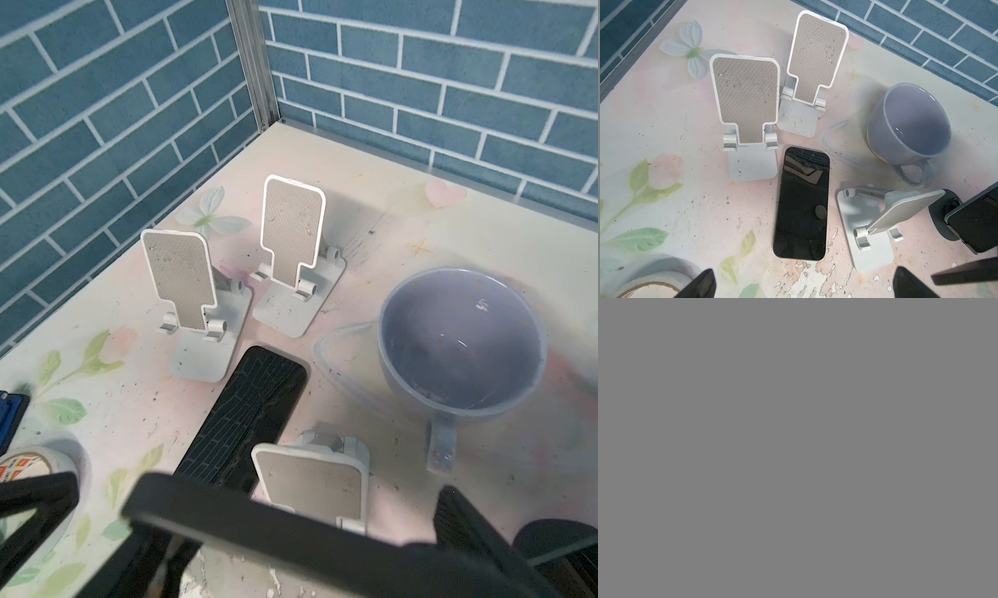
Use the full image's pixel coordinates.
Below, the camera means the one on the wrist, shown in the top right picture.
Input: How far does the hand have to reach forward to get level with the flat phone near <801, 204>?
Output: Approx. 15.2 centimeters.
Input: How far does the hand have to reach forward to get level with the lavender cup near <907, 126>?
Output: Approx. 26.4 centimeters.
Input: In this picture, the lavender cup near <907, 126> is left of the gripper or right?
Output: For the lavender cup near <907, 126>, it's right.
